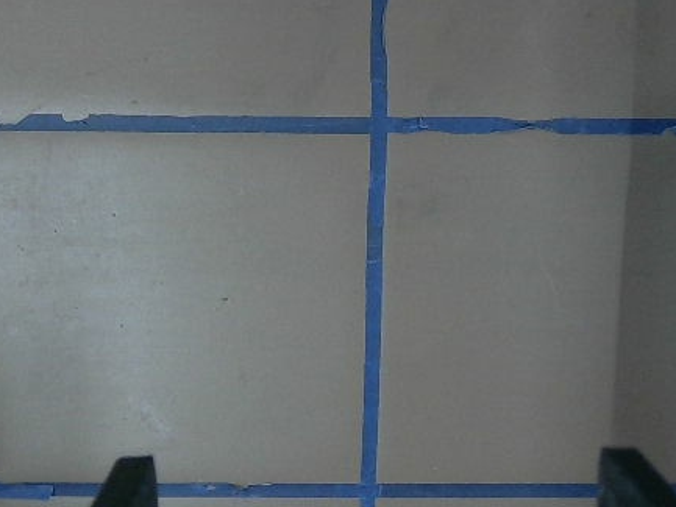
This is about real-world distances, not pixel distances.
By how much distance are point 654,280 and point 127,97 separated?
1.136 ft

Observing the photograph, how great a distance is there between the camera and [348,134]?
1.436ft

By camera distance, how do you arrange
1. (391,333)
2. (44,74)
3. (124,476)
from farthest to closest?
(391,333) → (44,74) → (124,476)

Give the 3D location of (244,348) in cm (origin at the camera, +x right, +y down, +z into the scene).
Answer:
(-6.0, 6.0, 46.6)

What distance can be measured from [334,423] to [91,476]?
0.536 ft

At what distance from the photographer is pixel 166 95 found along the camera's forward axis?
428 millimetres

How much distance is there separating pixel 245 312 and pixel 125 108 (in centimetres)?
14.6

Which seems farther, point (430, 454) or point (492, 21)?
point (430, 454)

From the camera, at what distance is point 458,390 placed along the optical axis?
0.48m

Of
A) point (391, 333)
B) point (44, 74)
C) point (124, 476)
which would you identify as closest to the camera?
point (124, 476)

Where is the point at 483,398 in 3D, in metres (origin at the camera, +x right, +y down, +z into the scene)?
(0.094, 0.093, 0.479)

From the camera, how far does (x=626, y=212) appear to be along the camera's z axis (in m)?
0.46

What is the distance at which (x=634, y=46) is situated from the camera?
43.2 cm

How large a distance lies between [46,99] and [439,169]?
0.792 ft

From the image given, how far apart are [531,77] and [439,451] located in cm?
24.6

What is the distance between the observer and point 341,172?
1.452 feet

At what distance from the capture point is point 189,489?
0.49 meters

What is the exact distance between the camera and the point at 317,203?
0.45 metres

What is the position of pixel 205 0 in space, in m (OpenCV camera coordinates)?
(-0.078, -0.149, 0.417)

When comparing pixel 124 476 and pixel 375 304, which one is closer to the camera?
pixel 124 476

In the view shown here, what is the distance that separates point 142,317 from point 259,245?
8.8cm

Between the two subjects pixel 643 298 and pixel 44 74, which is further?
pixel 643 298

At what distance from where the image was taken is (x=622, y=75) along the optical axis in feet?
1.43
